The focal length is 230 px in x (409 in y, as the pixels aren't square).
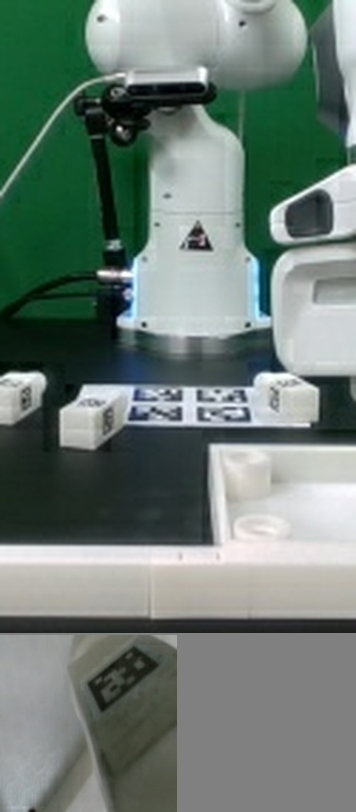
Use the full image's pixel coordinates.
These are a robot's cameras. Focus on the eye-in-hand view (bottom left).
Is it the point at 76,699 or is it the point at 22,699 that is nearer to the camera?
the point at 76,699

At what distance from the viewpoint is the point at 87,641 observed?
0.114 m

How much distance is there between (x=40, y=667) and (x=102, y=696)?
0.260 ft

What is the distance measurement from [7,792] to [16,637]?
0.058m

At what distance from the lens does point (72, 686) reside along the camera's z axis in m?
0.091

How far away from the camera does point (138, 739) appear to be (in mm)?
50

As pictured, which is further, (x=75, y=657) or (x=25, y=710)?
(x=25, y=710)

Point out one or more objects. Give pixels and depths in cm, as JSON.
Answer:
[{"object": "leg", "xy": [156, 740], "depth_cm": 4.7}, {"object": "square black-and-white tag", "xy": [120, 680], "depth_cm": 7.2}, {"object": "panel", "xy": [12, 683], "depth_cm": 14.3}]

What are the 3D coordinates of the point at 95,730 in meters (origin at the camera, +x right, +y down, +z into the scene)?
(0.002, 0.001, 0.061)

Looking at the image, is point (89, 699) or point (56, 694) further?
point (56, 694)

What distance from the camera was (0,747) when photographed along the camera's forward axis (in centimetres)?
15.1

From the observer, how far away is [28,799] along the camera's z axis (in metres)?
0.158

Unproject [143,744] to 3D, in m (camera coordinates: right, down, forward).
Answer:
(0.012, 0.003, 0.048)

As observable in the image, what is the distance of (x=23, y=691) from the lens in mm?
144

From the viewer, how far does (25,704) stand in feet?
0.478

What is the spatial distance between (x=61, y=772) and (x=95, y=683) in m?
0.083

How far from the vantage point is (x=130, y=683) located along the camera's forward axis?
68 millimetres

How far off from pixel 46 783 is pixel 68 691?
0.039 meters
